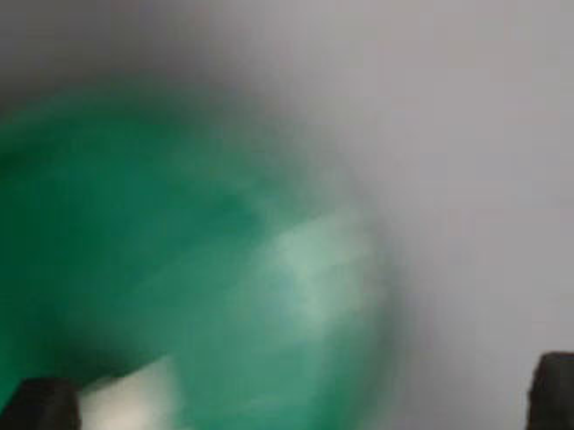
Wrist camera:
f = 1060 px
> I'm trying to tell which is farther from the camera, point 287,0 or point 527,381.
point 527,381
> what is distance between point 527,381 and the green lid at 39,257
8.8 cm
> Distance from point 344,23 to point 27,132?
5.2 cm
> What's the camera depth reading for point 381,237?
18.0 cm
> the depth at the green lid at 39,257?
17.0 cm
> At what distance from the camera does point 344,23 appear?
16.5 cm
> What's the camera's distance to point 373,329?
18.5 cm
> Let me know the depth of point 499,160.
17.7 cm
